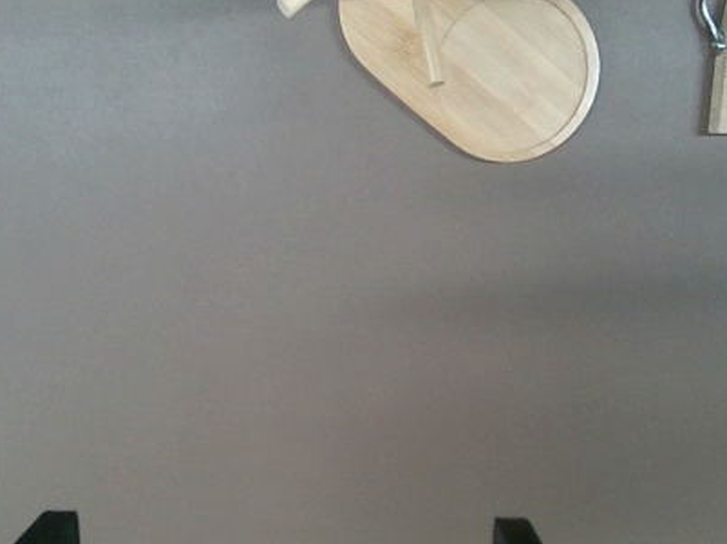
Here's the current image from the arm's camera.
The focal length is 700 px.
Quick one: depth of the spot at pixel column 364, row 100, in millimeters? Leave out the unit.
565

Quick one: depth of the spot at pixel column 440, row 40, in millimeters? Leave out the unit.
548

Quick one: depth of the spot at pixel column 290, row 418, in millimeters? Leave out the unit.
622

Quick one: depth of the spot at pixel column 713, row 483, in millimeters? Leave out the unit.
651

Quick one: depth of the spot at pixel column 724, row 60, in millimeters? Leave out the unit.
556

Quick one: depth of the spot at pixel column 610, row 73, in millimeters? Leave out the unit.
568

